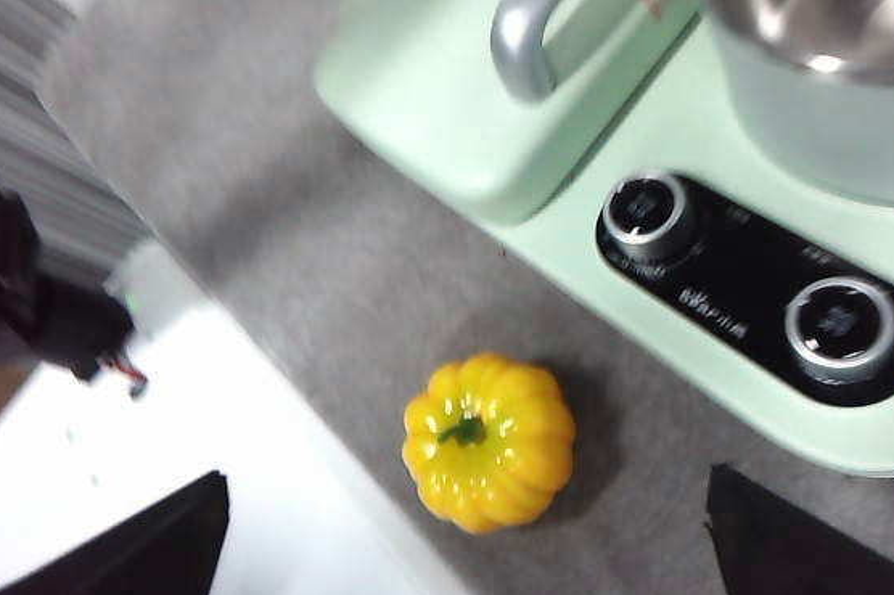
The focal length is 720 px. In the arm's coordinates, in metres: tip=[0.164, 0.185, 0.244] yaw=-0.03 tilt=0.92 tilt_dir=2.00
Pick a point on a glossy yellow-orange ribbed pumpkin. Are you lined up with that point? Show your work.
Glossy yellow-orange ribbed pumpkin: pixel (489, 443)
Where the gripper would land if lowered straight down: (734, 584)
Offset right in the picture ≈ -0.085 m
Offset up in the picture ≈ 0.056 m
Picture right, in the arm's axes = (cos(yaw), sin(yaw)) = (cos(-0.03), sin(-0.03)) = (1.000, -0.030)
Picture up, in the arm's axes = (-sin(yaw), cos(yaw)) = (0.030, 1.000)
Move = offset right × picture right + offset up × picture up = -0.085 × (1.000, -0.030) + 0.056 × (0.030, 1.000) = (-0.083, 0.059) m
New position = tip + move = (0.164, 0.185) + (-0.083, 0.059) = (0.081, 0.244) m
Length of the move = √((-0.083)² + 0.059²) = 0.102 m
Lined up (within 0.02 m)? 0.102 ≥ 0.02, so no
